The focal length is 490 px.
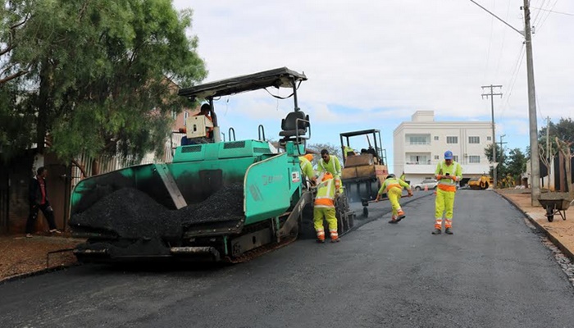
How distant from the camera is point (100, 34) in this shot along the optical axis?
7660 millimetres

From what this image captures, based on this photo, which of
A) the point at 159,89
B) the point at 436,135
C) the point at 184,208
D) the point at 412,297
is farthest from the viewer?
the point at 436,135

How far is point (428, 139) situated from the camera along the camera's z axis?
230 ft

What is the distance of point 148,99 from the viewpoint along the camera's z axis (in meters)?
9.28

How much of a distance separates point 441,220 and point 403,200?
10212mm

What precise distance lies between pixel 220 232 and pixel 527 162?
39.6 metres

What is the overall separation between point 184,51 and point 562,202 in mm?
8744

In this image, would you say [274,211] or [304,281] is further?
[274,211]

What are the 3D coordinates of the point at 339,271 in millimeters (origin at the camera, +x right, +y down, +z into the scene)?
(650, 1325, 6012)

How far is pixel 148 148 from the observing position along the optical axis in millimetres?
10273

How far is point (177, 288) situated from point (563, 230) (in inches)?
303

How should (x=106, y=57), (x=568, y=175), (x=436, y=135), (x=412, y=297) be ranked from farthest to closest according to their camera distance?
(x=436, y=135) → (x=568, y=175) → (x=106, y=57) → (x=412, y=297)

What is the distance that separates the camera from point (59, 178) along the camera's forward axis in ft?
34.3

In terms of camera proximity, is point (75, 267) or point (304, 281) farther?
point (75, 267)

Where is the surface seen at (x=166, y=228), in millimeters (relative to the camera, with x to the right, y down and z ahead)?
(-1507, 807, 6137)

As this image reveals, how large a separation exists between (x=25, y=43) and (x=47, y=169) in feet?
14.4

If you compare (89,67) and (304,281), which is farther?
(89,67)

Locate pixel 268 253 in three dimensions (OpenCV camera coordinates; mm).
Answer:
(-281, 1366, 7445)

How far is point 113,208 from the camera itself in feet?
21.3

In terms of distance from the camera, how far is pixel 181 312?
4.45 metres

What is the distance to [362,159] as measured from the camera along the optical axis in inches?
677

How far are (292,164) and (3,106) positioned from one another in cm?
467

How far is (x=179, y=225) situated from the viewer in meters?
6.07
